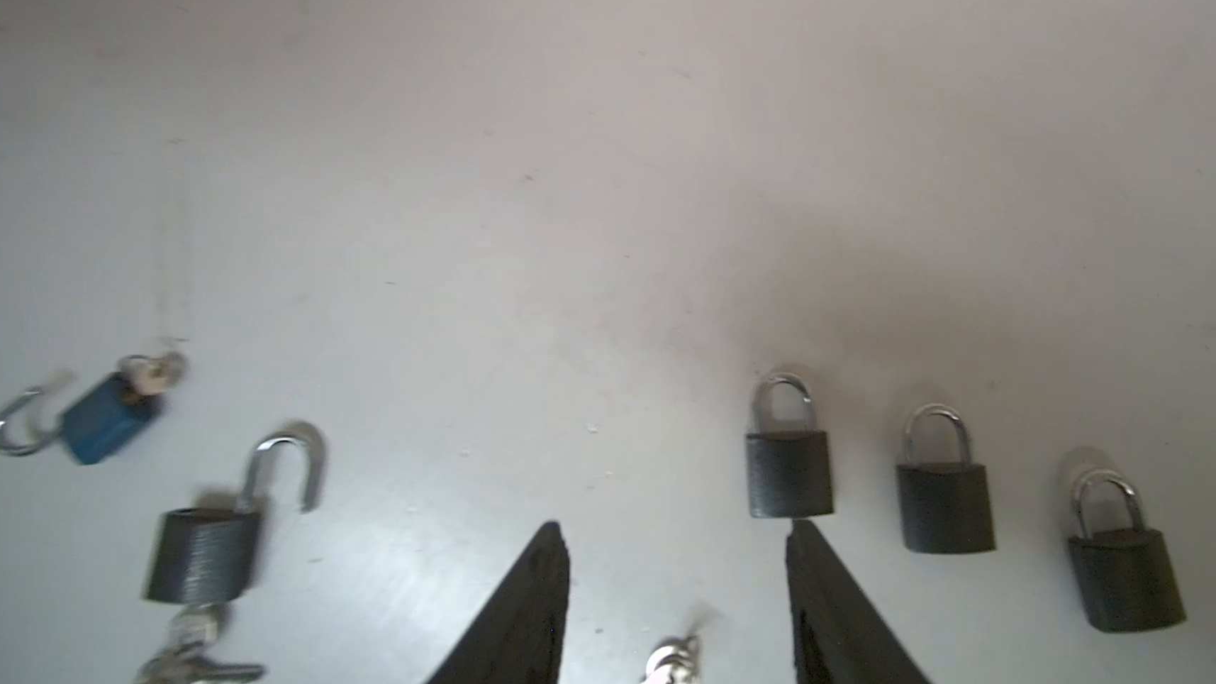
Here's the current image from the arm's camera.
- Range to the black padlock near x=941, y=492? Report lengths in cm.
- 18.0 cm.
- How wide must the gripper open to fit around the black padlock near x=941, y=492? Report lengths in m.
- 0.033 m.
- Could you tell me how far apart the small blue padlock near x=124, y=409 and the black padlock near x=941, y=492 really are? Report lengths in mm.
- 327 mm.
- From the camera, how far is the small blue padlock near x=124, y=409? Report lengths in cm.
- 19.5 cm.
